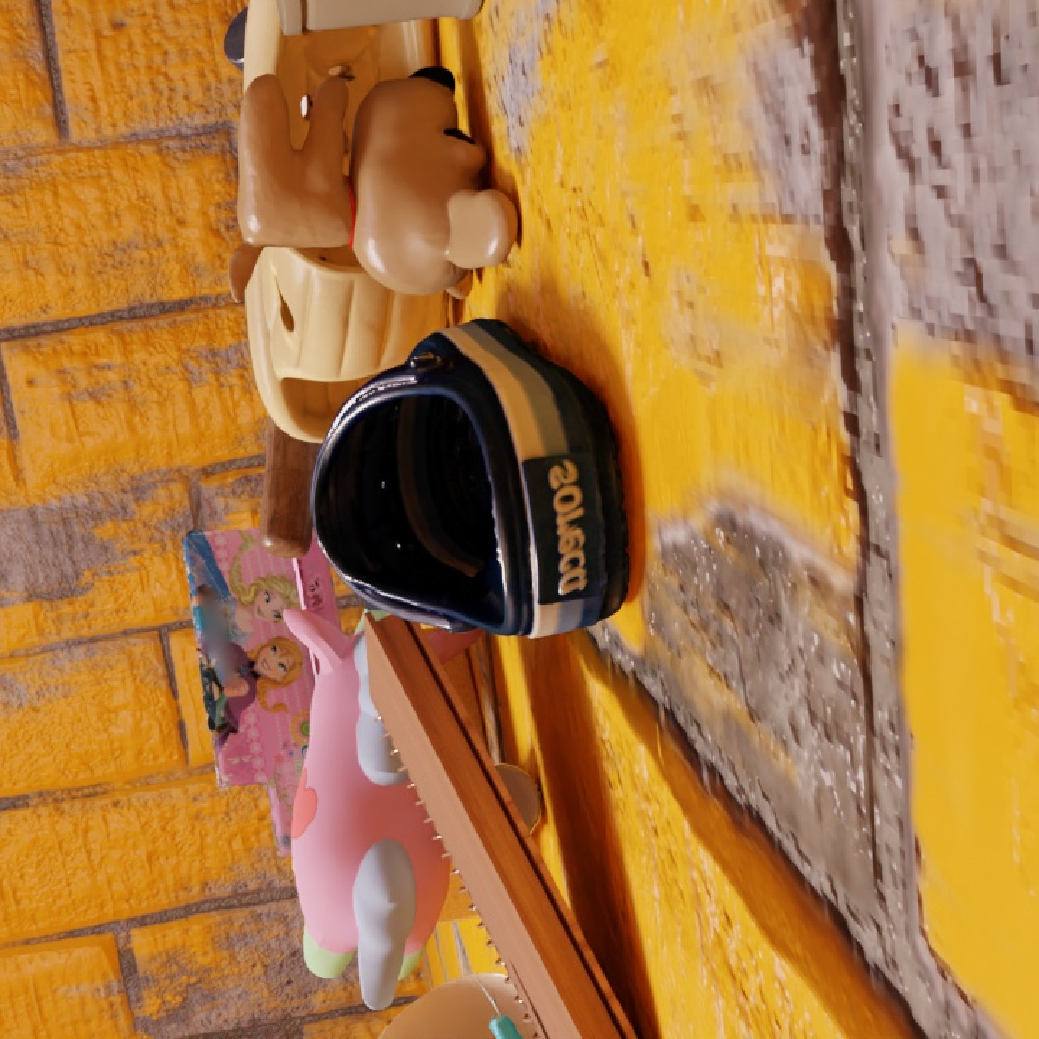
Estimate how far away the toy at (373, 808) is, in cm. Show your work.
Edges: (361, 629), (373, 1010)
Actual span parallel to the image plane ~ 22.0 cm
Span in the image = sqrt((373 - 361)**2 + (1010 - 629)**2) = 381 px
Focal length ~ 1320 px
Depth = focal length * actual span / span in the image = 1320 * 22.0 / 381 = 76.2 cm
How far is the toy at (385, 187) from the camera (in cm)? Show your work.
Edges: (237, 210), (517, 212)
Actual span parallel to the image plane ~ 11.5 cm
Span in the image = sqrt((517 - 237)**2 + (212 - 210)**2) = 280 px
Depth = focal length * actual span / span in the image = 1320 * 11.5 / 280 = 54.2 cm
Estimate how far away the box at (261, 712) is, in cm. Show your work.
Edges: (242, 528), (288, 855)
Actual span parallel to the image plane ~ 22.5 cm
Span in the image = sqrt((288 - 242)**2 + (855 - 528)**2) = 330 px
Depth = focal length * actual span / span in the image = 1320 * 22.5 / 330 = 90.0 cm
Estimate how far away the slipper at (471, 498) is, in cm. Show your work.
Edges: (491, 319), (491, 633)
Actual span parallel to the image plane ~ 11.7 cm
Span in the image = 633 - 319 = 314 px
Depth = focal length * actual span / span in the image = 1320 * 11.7 / 314 = 49.2 cm
